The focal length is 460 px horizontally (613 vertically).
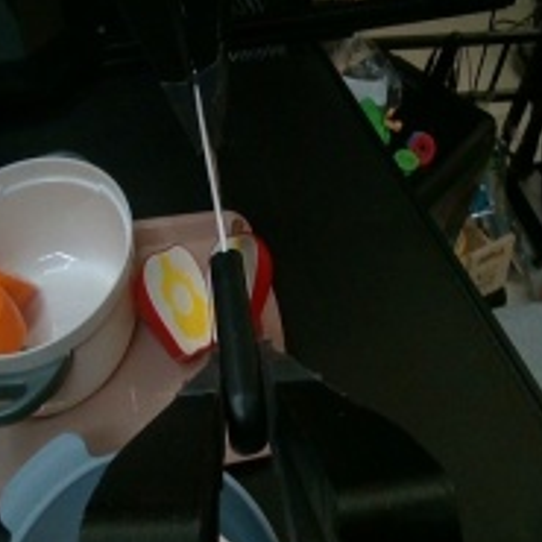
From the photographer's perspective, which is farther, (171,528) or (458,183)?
(458,183)

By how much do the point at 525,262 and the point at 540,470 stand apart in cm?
114.1

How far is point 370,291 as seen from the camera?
1.044ft

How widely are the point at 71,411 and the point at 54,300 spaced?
2.51 inches

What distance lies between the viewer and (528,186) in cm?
138.4

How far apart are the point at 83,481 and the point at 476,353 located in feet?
0.791

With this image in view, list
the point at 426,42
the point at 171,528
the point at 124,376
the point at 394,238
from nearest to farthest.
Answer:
the point at 171,528 → the point at 124,376 → the point at 394,238 → the point at 426,42

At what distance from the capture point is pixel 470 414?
0.277 m

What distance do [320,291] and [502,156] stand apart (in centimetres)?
119.3

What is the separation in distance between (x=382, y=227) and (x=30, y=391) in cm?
25.3

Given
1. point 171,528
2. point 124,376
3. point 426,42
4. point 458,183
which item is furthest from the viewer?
point 426,42

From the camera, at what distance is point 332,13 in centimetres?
48.7

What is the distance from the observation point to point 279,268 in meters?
0.323

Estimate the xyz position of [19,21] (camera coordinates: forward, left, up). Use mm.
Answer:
(379, 213, 159)

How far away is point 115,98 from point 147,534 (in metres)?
0.394

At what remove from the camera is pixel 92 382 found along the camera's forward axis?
9.64 inches

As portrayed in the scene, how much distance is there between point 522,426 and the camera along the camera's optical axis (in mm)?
276

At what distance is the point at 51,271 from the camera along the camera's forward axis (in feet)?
0.974

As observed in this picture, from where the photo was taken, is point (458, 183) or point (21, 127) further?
point (458, 183)

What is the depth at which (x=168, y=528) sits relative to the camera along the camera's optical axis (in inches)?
2.70

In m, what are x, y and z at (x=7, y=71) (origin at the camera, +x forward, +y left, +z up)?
(0.383, 0.227, 0.129)

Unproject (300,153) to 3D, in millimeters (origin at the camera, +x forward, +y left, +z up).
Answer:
(390, -24, 73)

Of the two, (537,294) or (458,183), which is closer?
(458,183)
